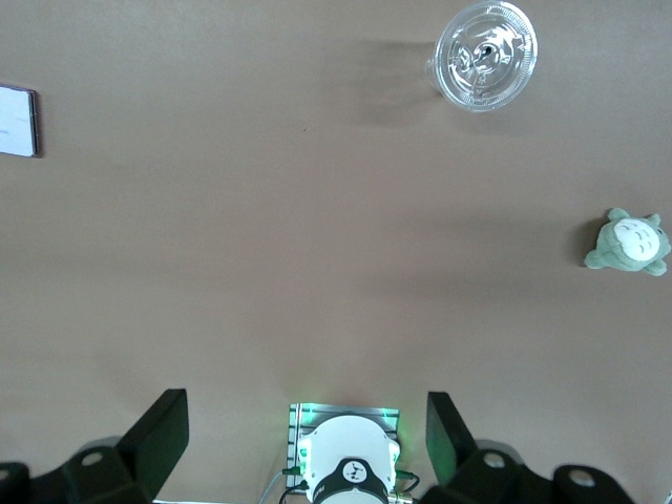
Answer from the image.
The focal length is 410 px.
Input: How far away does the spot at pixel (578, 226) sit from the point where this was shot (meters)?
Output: about 0.599 m
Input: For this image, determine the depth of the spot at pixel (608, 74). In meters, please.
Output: about 0.526 m
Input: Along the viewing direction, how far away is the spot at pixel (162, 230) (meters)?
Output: about 0.595 m
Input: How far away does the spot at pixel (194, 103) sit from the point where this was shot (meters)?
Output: about 0.534 m
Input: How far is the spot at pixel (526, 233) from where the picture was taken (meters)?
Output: about 0.603 m
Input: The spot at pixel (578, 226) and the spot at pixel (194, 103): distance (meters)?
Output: about 0.572 m
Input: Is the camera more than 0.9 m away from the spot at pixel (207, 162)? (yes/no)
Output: no
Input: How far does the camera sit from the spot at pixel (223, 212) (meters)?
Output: about 0.587 m
